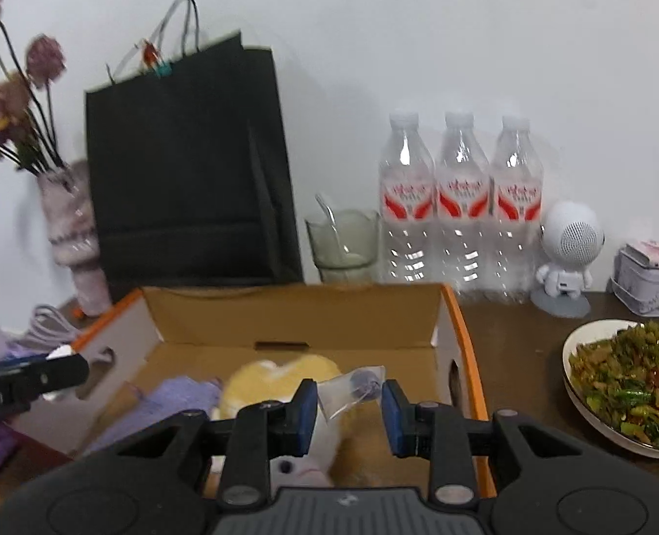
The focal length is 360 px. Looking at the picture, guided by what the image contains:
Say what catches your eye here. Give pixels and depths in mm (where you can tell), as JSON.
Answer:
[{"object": "glass", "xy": [343, 249]}, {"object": "purple cloth", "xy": [177, 395], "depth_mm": 281}, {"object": "box", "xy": [299, 312], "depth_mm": 349}, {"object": "small clear plastic bag", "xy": [348, 390]}]

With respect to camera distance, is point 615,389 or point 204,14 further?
point 204,14

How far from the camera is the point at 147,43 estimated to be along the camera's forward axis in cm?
36.7

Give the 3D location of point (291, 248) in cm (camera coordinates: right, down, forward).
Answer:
(-4.6, -2.4, 44.5)

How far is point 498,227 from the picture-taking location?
0.378m

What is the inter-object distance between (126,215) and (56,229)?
14.9 centimetres

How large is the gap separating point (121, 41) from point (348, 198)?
456mm

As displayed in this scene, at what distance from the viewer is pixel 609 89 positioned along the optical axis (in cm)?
31.9

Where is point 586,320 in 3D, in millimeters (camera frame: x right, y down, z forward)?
(308, 57, 352)

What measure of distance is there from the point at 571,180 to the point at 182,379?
49.9 centimetres

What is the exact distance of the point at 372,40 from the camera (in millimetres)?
376

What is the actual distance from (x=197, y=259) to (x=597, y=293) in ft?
1.725

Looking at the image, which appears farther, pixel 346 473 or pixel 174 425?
pixel 346 473

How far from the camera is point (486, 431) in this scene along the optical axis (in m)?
0.082

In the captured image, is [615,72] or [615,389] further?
[615,72]

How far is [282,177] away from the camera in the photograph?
0.423m

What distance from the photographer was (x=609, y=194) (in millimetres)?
371

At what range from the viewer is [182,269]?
0.410 m
